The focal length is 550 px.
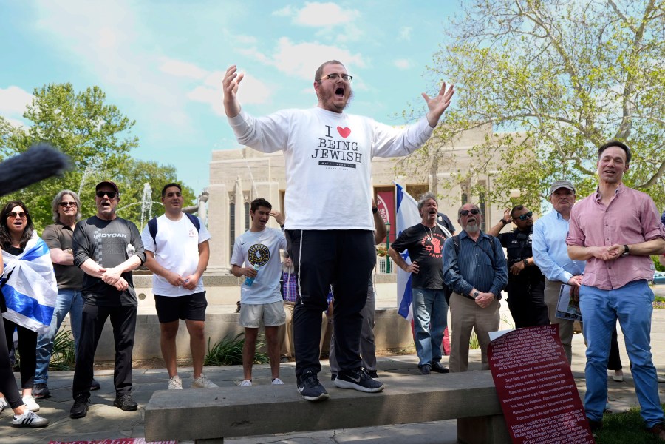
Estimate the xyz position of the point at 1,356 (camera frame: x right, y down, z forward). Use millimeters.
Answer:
(-2786, 1127, 4602)

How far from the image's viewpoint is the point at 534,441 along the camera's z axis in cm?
361

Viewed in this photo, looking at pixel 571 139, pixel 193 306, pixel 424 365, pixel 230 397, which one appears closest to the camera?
pixel 230 397

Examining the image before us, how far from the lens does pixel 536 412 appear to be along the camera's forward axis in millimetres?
3736

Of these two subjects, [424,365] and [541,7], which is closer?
[424,365]

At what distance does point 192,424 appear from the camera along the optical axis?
316 cm

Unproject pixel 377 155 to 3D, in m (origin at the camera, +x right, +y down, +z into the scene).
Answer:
(0.33, -0.49, 4.09)

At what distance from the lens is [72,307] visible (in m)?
6.12

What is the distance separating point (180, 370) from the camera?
715 centimetres

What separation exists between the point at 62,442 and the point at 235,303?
12067mm

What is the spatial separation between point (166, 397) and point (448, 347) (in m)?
5.48

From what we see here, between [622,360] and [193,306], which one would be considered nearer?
[193,306]

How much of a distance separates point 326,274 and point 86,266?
273 cm

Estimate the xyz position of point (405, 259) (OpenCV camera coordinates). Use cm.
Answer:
(109, 56, 822)

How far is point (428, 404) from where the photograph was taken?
353 cm

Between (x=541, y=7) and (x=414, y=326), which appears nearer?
(x=414, y=326)

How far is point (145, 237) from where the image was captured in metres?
5.71

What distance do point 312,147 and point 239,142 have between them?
0.47 m

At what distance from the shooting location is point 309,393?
10.9 feet

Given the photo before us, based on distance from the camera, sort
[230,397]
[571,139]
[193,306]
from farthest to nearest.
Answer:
1. [571,139]
2. [193,306]
3. [230,397]

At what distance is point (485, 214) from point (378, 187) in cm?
1079

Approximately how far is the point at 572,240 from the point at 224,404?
315 centimetres

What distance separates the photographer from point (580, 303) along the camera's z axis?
450 centimetres
